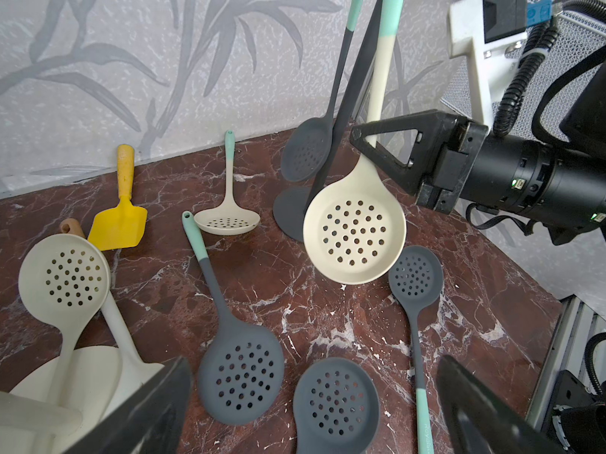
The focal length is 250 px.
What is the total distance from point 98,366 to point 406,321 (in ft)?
1.403

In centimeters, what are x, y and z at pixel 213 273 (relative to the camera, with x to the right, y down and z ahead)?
(-12.6, 6.2, 36.9)

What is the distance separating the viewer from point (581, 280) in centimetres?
53.4

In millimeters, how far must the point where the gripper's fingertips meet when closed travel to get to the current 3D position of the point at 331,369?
258

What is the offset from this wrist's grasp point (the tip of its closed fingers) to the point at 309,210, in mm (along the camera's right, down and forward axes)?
(2, -66, 179)

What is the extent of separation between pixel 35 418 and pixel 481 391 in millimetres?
321

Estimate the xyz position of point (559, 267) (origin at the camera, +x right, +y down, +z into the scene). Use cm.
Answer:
(59.1, 8.8, 55.6)

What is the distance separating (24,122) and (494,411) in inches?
23.00

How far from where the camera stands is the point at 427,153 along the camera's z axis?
0.208 m

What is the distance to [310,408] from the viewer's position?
316 millimetres

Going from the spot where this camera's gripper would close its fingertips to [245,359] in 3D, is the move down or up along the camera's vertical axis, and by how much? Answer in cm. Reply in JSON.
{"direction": "down", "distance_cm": 9.6}

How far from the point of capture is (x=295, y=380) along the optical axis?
0.342 metres

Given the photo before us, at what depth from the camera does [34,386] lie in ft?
0.925

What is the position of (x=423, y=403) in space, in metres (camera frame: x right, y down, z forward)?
(0.166, 0.227, 0.343)

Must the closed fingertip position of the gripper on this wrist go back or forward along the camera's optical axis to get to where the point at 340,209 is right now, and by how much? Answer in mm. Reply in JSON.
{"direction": "forward", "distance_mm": 179}

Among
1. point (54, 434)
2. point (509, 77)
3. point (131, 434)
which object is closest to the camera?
point (131, 434)

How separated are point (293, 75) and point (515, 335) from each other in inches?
27.44

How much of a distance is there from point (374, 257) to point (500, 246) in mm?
584

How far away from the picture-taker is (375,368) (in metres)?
0.370

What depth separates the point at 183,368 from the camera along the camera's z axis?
9.4 cm

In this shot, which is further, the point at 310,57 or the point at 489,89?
the point at 310,57

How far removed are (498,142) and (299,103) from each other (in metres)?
0.577

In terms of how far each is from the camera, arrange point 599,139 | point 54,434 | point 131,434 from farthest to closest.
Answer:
point 54,434, point 599,139, point 131,434

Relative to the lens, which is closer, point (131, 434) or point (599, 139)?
point (131, 434)

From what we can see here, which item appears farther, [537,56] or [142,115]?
[142,115]

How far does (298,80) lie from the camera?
63.7cm

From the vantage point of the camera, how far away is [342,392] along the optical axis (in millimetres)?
315
